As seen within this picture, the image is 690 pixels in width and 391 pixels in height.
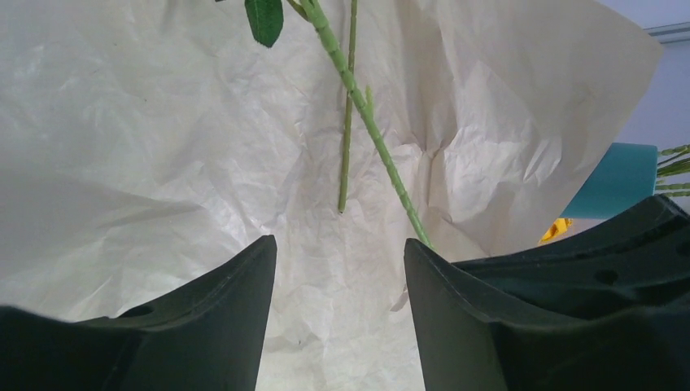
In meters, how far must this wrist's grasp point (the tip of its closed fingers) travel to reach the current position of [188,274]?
0.09

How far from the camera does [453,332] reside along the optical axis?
0.08 meters

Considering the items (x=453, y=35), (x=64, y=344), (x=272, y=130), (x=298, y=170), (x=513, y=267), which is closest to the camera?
(x=64, y=344)

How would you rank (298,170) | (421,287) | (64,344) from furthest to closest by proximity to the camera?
(298,170)
(421,287)
(64,344)

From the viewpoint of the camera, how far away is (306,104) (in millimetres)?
249

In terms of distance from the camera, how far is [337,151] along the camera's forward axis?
28.2 centimetres

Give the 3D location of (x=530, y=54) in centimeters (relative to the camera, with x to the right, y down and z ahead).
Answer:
(17.9, -14.1, 33.7)

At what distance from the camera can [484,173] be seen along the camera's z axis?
0.34m

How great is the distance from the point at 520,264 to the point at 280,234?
147mm

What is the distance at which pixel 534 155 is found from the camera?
0.34 metres

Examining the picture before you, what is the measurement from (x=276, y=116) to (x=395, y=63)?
0.15 metres

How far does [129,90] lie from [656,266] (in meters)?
0.25

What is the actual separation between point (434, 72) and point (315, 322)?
0.24m

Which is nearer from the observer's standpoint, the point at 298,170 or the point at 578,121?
the point at 298,170

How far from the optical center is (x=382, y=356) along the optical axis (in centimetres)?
37.3

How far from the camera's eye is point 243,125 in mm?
209

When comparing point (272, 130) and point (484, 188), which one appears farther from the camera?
point (484, 188)

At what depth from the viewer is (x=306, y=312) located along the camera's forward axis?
10.67 inches

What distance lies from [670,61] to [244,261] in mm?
958

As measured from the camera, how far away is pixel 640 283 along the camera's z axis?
0.511 feet

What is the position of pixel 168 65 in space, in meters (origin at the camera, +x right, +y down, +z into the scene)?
(-0.088, -0.066, 0.171)

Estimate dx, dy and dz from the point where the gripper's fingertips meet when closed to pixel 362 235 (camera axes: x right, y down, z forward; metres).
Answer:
(0.017, 0.015, 0.175)

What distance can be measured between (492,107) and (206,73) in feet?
0.84

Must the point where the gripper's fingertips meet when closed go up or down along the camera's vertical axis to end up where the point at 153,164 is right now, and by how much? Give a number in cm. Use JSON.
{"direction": "up", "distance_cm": 3.5}

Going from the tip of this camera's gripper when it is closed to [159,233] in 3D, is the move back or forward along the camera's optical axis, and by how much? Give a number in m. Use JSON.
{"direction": "forward", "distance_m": 0.023}

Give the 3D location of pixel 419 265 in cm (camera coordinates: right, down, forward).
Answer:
(2.4, 2.2, 11.6)

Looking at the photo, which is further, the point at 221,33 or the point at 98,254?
the point at 221,33
